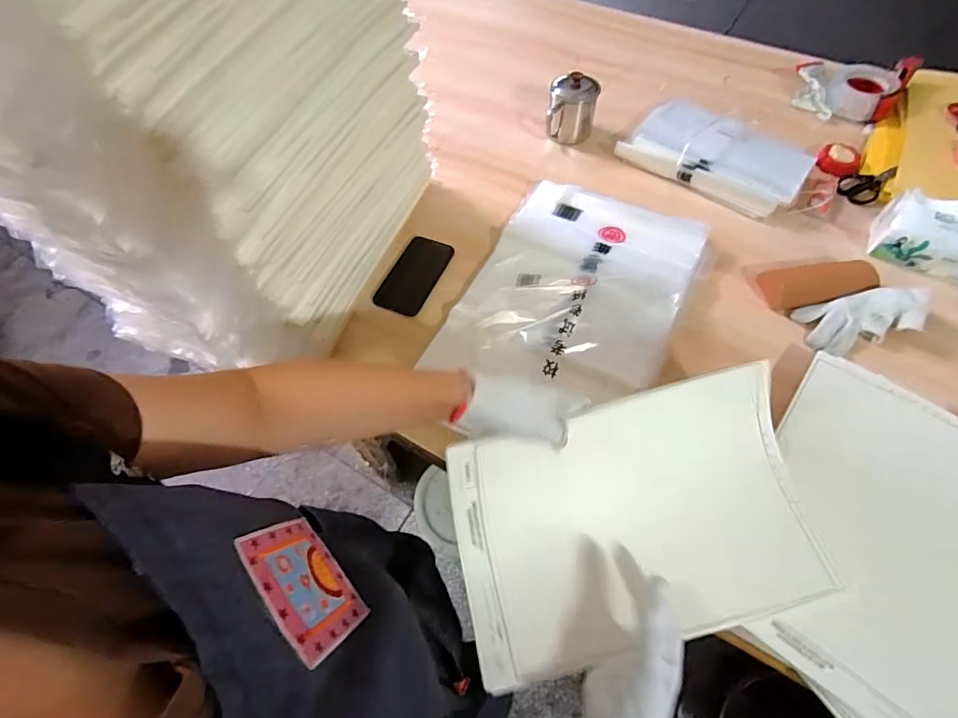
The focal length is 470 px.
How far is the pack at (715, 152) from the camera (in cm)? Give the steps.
Opposite edges: (638, 124), (799, 195)
Physical span ≈ 31.5 cm
Span in the image = √((799 - 638)² + (195 - 124)²) = 176 px
Depth = focal length × physical span / span in the image = 470 × 31.5 / 176 = 84.1 cm
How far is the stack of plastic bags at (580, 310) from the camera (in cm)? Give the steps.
Opposite edges: (449, 310), (658, 375)
Physical span ≈ 32.6 cm
Span in the image = √((658 - 449)² + (375 - 310)²) = 219 px
Depth = focal length × physical span / span in the image = 470 × 32.6 / 219 = 70.0 cm
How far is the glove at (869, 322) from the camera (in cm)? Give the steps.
Opposite edges: (805, 337), (929, 303)
Physical span ≈ 18.0 cm
Span in the image = √((929 - 805)² + (337 - 303)²) = 129 px
Depth = focal length × physical span / span in the image = 470 × 18.0 / 129 = 65.6 cm
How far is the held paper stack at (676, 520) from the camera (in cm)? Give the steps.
Opposite edges: (464, 575), (790, 481)
Physical span ≈ 34.0 cm
Span in the image = √((790 - 464)² + (575 - 481)²) = 339 px
Depth = focal length × physical span / span in the image = 470 × 34.0 / 339 = 47.1 cm
